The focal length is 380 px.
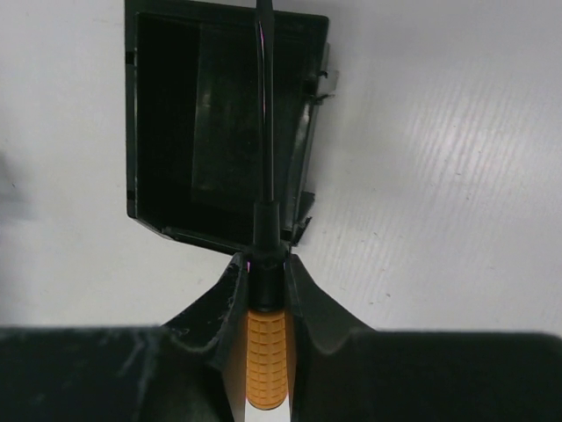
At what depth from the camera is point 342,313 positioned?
0.085 m

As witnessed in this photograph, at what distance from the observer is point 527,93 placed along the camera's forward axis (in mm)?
245

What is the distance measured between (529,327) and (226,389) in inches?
12.47

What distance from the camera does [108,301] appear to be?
1.351 feet

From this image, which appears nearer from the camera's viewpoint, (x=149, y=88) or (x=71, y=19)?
(x=149, y=88)

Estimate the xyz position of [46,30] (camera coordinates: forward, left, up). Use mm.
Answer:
(320, 202, 155)

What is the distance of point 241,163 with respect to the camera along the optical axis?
0.315 meters

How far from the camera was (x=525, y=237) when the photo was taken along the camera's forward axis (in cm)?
27.5

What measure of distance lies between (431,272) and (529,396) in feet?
0.957

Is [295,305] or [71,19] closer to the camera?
[295,305]

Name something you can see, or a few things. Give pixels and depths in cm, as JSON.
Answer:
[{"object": "screwdriver", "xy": [268, 347], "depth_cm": 14.4}, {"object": "bin", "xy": [133, 132], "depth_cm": 24.7}]

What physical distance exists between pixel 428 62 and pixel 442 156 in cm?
6.4

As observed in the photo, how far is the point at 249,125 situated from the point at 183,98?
0.054m

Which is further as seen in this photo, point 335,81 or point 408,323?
point 408,323

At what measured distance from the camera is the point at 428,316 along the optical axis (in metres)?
0.317

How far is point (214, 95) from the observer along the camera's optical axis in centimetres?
30.1

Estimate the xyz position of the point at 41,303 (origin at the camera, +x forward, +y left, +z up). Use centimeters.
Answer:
(44.6, 28.8, -11.2)

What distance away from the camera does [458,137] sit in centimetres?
26.5
